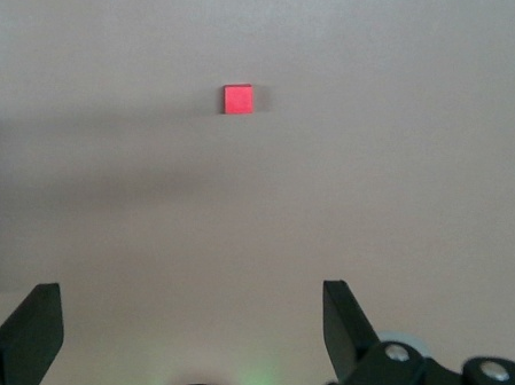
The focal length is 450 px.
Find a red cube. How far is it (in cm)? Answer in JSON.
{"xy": [239, 95], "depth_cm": 57.5}
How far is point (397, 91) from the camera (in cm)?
60.9
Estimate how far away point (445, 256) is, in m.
0.658
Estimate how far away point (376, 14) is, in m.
0.589
